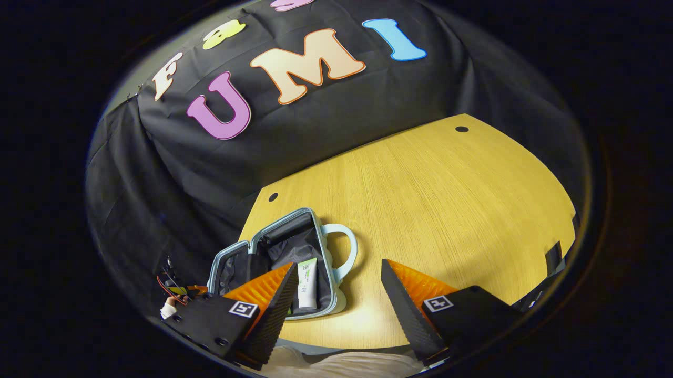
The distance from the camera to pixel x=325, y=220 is 19.5 inches.
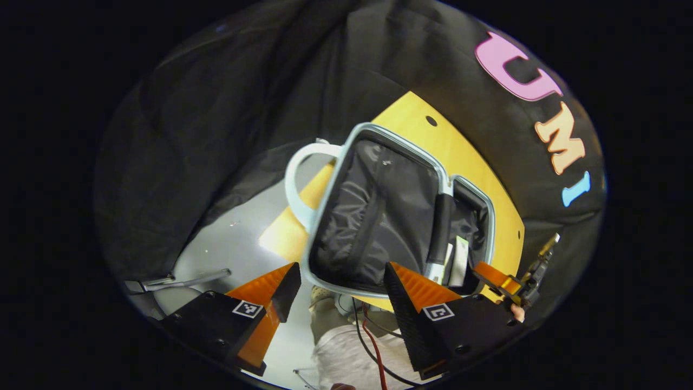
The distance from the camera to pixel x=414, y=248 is 10.5 inches.
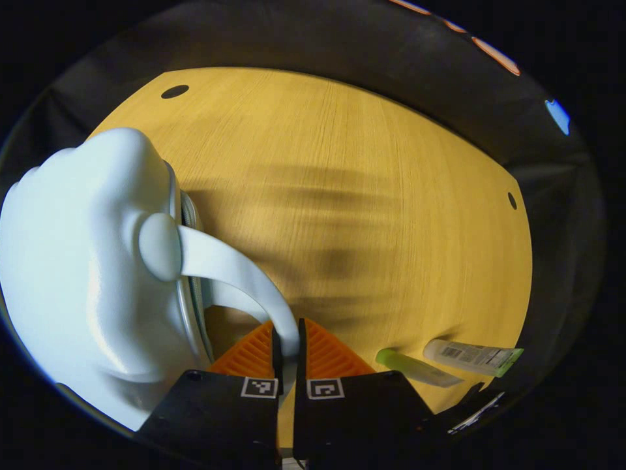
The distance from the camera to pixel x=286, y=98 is 11.4 inches.
